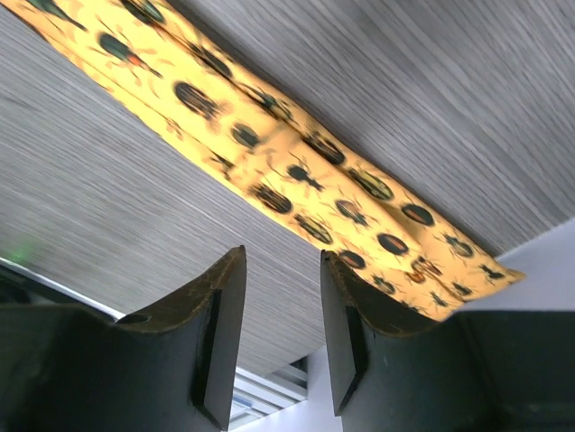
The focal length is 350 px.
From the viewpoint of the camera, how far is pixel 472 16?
5.65 inches

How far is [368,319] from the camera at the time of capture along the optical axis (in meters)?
0.074

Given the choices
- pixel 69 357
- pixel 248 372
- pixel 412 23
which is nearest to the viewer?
pixel 69 357

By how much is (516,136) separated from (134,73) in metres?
0.187

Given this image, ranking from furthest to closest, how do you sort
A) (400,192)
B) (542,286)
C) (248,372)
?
(248,372) → (542,286) → (400,192)

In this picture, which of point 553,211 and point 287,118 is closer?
point 287,118

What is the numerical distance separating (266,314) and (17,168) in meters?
0.202

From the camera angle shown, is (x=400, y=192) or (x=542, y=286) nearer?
(x=400, y=192)

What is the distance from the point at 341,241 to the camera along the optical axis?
22.2 centimetres

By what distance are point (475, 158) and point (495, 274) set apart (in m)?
0.086

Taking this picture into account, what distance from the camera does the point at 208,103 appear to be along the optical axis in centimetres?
16.7

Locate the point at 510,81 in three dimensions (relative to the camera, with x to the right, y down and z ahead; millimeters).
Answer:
(101, -61, 158)

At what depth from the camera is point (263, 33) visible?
155 millimetres

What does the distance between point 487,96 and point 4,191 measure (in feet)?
0.950

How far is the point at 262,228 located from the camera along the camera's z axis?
23.1 centimetres

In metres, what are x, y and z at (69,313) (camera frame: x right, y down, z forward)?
(-0.022, 0.010, 0.035)

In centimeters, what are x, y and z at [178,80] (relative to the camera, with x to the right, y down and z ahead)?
(-5.0, -6.2, 16.2)

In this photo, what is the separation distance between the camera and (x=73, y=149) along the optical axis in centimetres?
20.3

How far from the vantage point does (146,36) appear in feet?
0.491

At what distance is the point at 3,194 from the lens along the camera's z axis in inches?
9.11

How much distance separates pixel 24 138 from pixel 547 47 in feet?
0.879

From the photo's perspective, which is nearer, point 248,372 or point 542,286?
point 542,286

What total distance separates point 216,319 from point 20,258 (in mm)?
268
